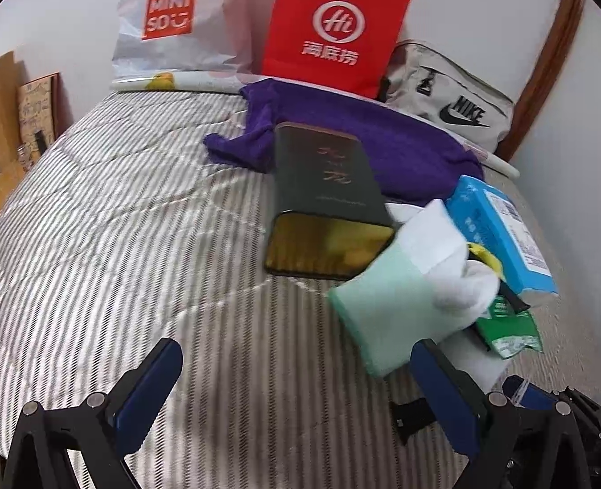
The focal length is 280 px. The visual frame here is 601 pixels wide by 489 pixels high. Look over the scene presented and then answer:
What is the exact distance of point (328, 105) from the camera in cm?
39.7

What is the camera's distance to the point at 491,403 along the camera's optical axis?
0.059 m

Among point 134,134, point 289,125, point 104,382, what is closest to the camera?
point 104,382

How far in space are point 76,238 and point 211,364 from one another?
155 mm

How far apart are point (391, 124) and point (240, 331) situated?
16.40 inches

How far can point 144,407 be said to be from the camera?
0.223 feet

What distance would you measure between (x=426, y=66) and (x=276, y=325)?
56.0 centimetres

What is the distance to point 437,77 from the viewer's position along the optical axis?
430 mm

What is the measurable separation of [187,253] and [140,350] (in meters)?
0.079

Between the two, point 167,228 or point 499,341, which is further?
point 167,228

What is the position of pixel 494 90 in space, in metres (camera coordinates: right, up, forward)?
(0.451, 0.369, 0.446)

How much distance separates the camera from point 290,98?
1.231ft

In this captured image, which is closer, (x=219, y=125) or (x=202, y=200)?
(x=202, y=200)

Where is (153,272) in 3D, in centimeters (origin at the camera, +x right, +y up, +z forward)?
(-10.4, -1.9, 17.3)

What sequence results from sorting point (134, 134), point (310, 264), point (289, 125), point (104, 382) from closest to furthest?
point (104, 382)
point (310, 264)
point (289, 125)
point (134, 134)

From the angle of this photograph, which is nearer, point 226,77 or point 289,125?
point 289,125

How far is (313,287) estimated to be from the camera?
0.648ft

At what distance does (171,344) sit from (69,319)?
0.111 meters

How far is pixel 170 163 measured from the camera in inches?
9.97

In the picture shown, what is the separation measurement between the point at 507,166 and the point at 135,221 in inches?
28.96

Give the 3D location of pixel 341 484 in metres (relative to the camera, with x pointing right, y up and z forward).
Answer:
(0.024, -0.138, 0.112)

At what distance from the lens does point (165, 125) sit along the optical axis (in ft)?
0.992

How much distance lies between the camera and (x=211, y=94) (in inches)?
15.35
